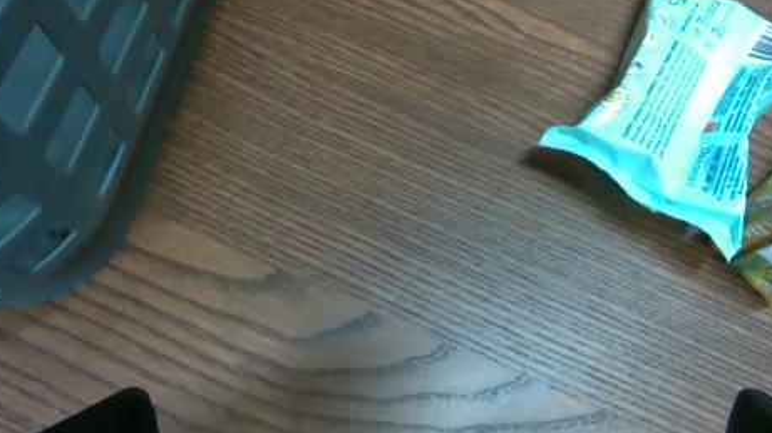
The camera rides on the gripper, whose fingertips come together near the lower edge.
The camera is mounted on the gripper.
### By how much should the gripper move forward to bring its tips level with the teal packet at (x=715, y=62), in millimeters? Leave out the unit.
167

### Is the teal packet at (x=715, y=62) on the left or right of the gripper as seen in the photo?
right

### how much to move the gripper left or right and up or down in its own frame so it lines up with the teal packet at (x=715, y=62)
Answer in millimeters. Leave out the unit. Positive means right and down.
[120, -35]

